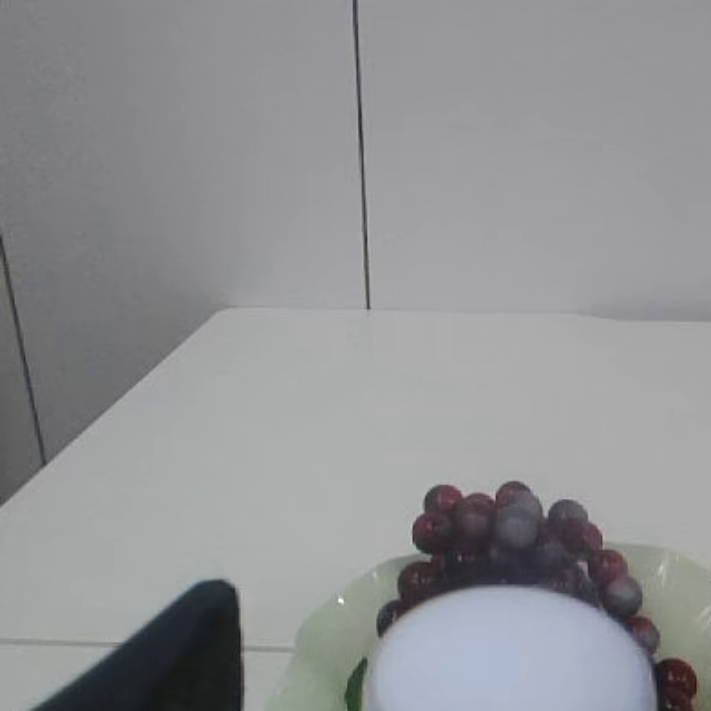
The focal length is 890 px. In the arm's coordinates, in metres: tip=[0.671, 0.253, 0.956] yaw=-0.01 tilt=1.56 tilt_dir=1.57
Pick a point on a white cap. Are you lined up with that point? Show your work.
White cap: at (511, 695)
Spot straight below the gripper: (477, 661)
Error right in the picture ≈ 0.004 m
Error up in the picture ≈ -0.006 m
Picture right, in the arm's axes = (cos(yaw), sin(yaw)) = (cos(-0.01), sin(-0.01)) = (1.000, -0.010)
Picture up, in the arm's axes = (-sin(yaw), cos(yaw)) = (0.010, 1.000)
Move = error right × picture right + error up × picture up = 0.004 × (1.000, -0.010) + (-0.006) × (0.010, 1.000) = (0.004, -0.006) m
New position = tip + move = (0.671, 0.253) + (0.004, -0.006) = (0.675, 0.247) m
Length of the move = √(0.004² + (-0.006)²) = 0.007 m
Lined up (within 0.02 m)? 0.007 < 0.02, so yes
